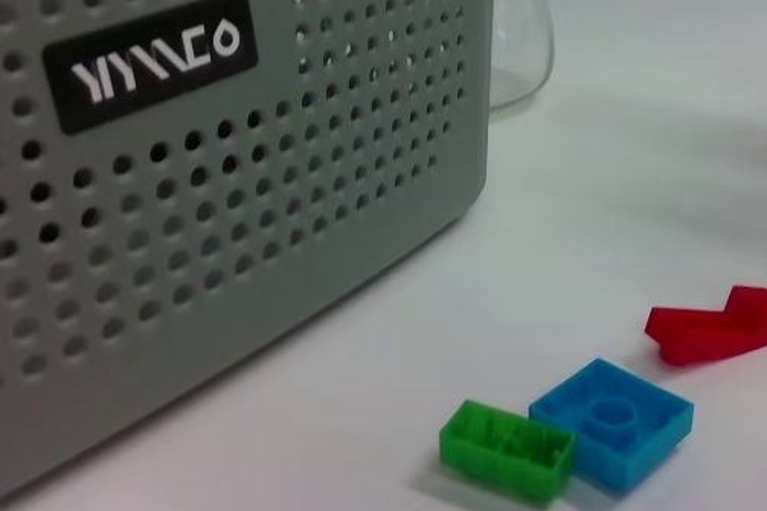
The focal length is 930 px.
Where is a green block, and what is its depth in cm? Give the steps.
Location: (507, 449)
Edges: (442, 428), (569, 474)
Apparent size = √((569 − 442)² + (474 − 428)²) = 135 px
Actual size ≈ 3.4 cm
Distance from the camera = focal length × actual size ÷ apparent size = 930 × 3.4 ÷ 135 = 23.4 cm
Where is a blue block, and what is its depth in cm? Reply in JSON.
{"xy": [613, 420], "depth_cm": 24.8}
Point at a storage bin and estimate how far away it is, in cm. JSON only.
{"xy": [231, 168], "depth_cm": 25.4}
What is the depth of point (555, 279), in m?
0.337
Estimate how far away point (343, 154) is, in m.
0.292
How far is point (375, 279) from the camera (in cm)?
33.5
